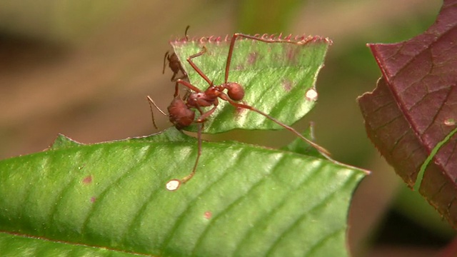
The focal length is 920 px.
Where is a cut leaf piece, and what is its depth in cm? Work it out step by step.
Pixel: (259, 78)
Opposite edges: (189, 76), (316, 78)
Size in pixels = √((316 - 189)² + (78 - 76)²) = 127 px
Actual size ≈ 1.2 cm
Distance = focal length × actual size / size in pixels = 920 × 1.2 / 127 = 8.7 cm
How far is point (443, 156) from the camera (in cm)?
8.5
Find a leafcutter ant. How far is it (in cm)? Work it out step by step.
Pixel: (211, 99)
Opposite edges: (167, 183), (295, 42)
Size in pixels = √((295 - 167)² + (183 - 42)²) = 190 px
Actual size ≈ 1.8 cm
Distance = focal length × actual size / size in pixels = 920 × 1.8 / 190 = 8.7 cm
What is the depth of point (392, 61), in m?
0.09
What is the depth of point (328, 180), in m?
0.07
